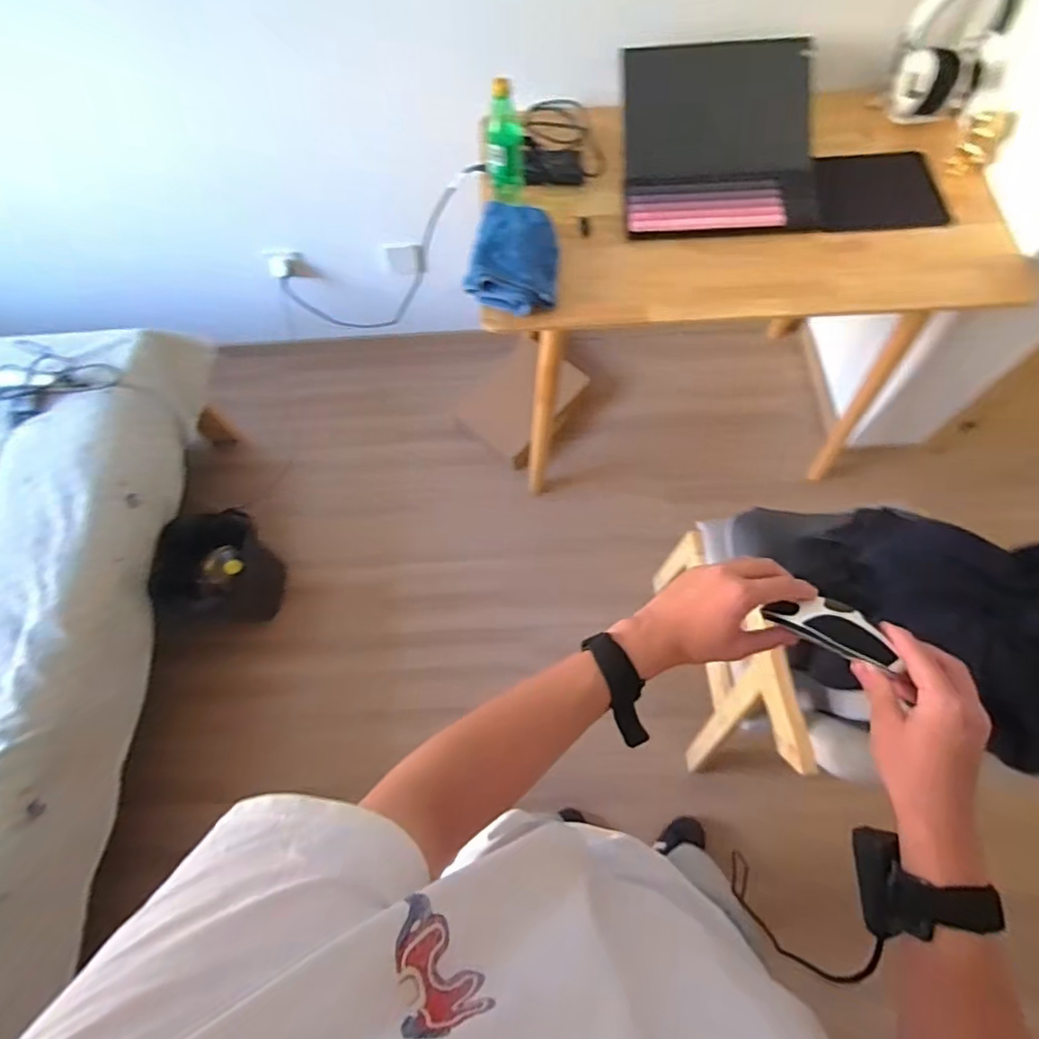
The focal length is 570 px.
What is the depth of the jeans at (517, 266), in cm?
106.4
